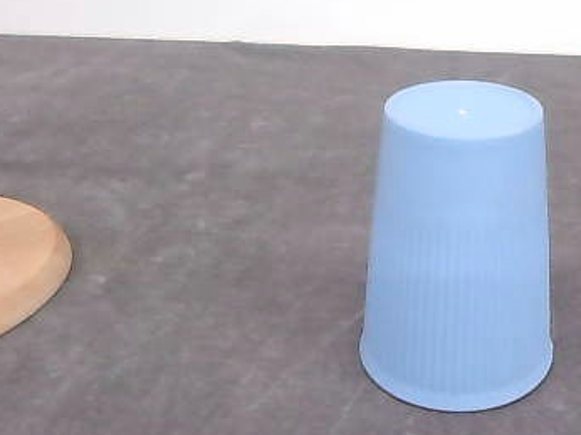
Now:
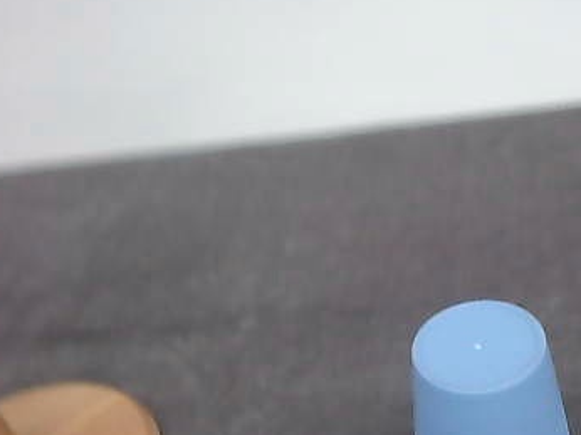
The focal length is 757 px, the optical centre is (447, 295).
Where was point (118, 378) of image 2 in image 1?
[36, 203]
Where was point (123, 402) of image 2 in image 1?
[35, 215]
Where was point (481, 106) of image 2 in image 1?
[480, 43]
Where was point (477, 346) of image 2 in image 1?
[462, 109]
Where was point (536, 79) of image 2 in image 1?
[541, 23]
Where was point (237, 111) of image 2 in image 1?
[223, 8]
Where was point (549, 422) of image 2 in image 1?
[533, 218]
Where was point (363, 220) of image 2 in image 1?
[341, 113]
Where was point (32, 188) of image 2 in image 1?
out of view
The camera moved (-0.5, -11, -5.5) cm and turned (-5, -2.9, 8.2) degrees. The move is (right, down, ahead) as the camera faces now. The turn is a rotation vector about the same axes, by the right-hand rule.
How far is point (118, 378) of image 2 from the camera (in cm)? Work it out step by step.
Same point in image 1: (36, 203)
Lens distortion: small
With the camera's turn undone = (36, 203) rotated by (5, 2.9, -8.2) degrees = (67, 195)
Parallax in y = 195 − 378 = -183 px
Pixels from centre = 195 − 295 = -100 px
Depth = (focal length × move down − pixels from centre × move ahead) ÷ parallax = (757 × (-11) − (-100) × (-5.5)) ÷ (-183) = (-8327 − 550) ÷ (-183) = -8877 ÷ (-183) = 48.5 cm
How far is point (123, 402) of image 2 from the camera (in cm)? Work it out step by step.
Same point in image 1: (35, 215)
Lens distortion: small
With the camera's turn undone = (35, 215) rotated by (5, 2.9, -8.2) degrees = (68, 207)
Parallax in y = 207 − 402 = -195 px
Pixels from centre = 207 − 295 = -88 px
Depth = (focal length × move down − pixels from centre × move ahead) ÷ parallax = (757 × (-11) − (-88) × (-5.5)) ÷ (-195) = (-8327 − 484) ÷ (-195) = -8811 ÷ (-195) = 45.2 cm
